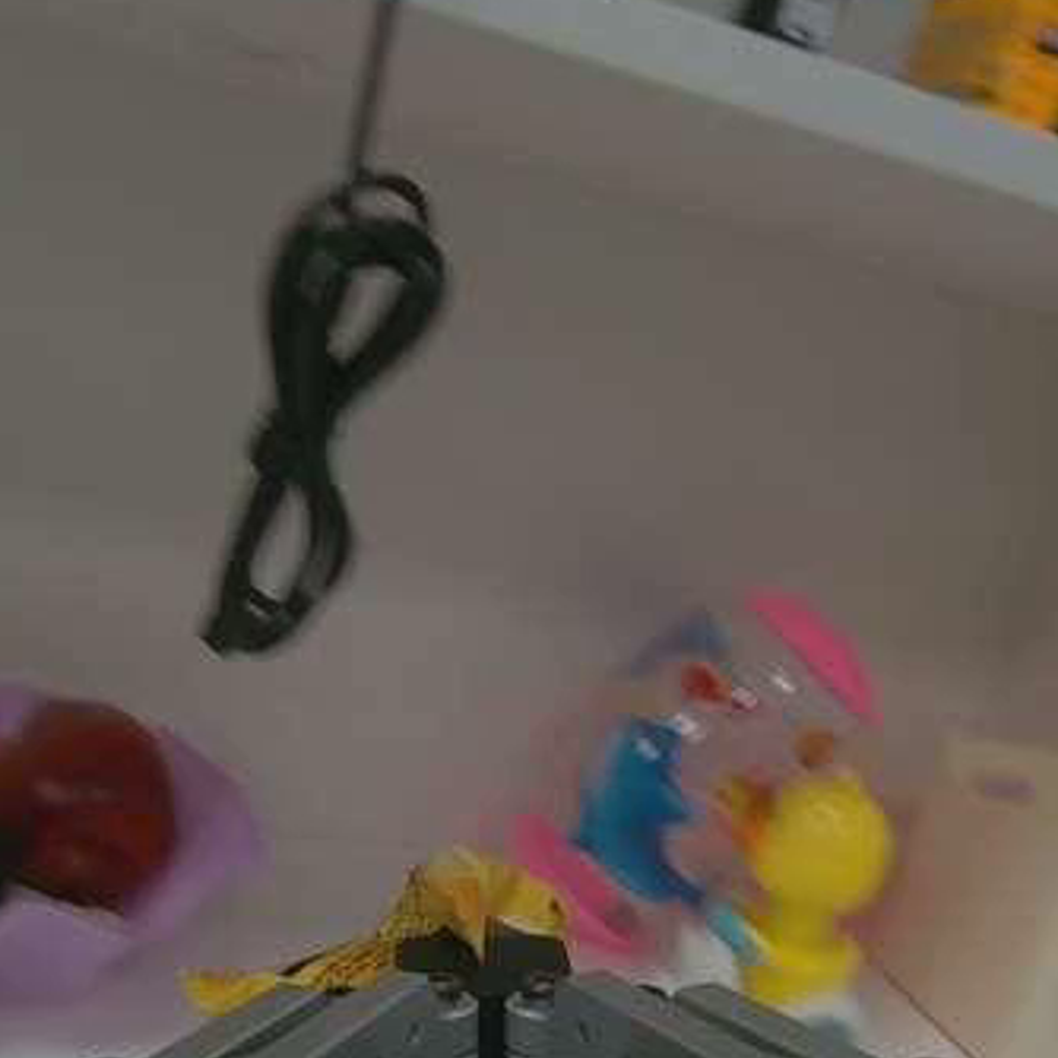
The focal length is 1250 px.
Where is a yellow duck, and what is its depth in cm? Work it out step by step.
Location: (818, 834)
Edges: (815, 774), (815, 996)
Apparent size = 996 − 774 = 222 px
Real size ≈ 8.8 cm
Distance = focal length × real size ÷ apparent size = 1250 × 8.8 ÷ 222 = 49.5 cm
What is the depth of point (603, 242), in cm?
55.0
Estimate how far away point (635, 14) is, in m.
0.302
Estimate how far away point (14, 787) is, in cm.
46.2
